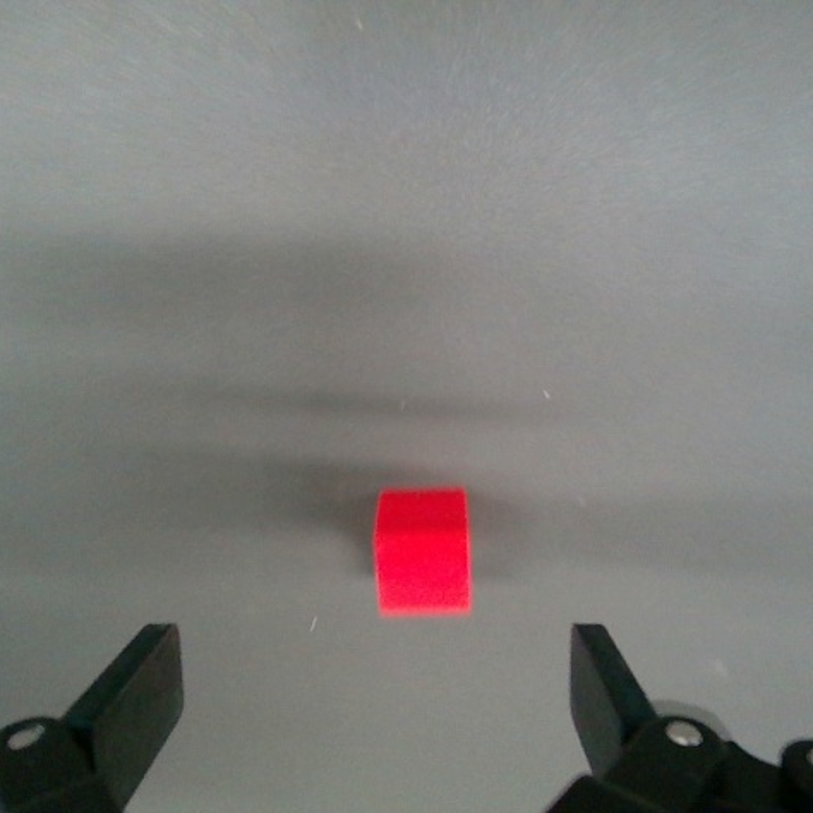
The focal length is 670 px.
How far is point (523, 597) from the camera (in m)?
0.289
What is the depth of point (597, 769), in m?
0.124
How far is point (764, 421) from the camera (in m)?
0.257
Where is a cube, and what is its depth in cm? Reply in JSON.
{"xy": [421, 551], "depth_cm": 23.5}
